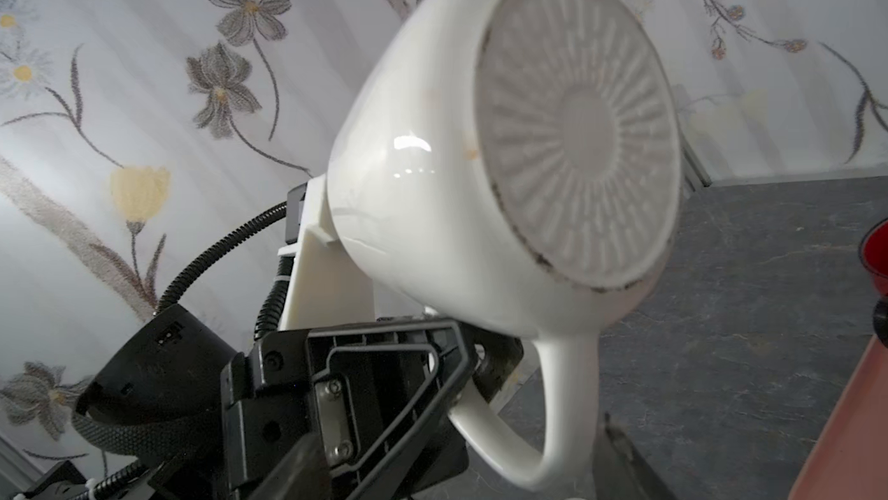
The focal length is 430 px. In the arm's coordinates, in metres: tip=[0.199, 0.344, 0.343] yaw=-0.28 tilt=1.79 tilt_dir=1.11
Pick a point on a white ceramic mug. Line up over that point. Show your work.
White ceramic mug: pixel (502, 171)
Going straight down, the gripper lands: below the image
Error right in the image ~ 0.044 m
Error up in the image ~ 0.002 m
Image right, in the arm's axes = (cos(yaw), sin(yaw)) = (cos(-0.28), sin(-0.28)) = (0.961, -0.276)
Image up, in the arm's axes = (-sin(yaw), cos(yaw)) = (0.276, 0.961)
Move = error right * image right + error up * image up = 0.044 * (0.961, -0.276) + 0.002 * (0.276, 0.961) = (0.043, -0.010) m
Target = tip + move = (0.199, 0.344) + (0.043, -0.010) = (0.242, 0.334) m
Length of the move = sqrt(0.043**2 + (-0.010)**2) = 0.044 m
Already lined up (within 0.02 m)? 0.044 >= 0.02, so no
